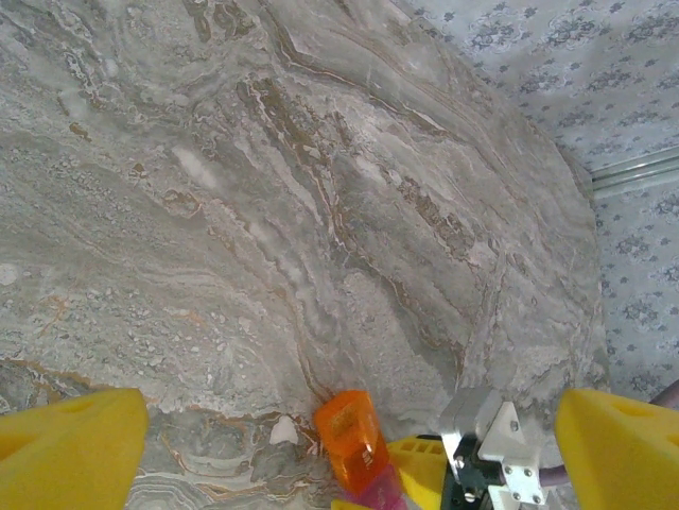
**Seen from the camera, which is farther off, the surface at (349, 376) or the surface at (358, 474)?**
the surface at (349, 376)

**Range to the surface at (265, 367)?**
about 27.2 cm

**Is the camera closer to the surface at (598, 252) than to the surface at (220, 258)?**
no

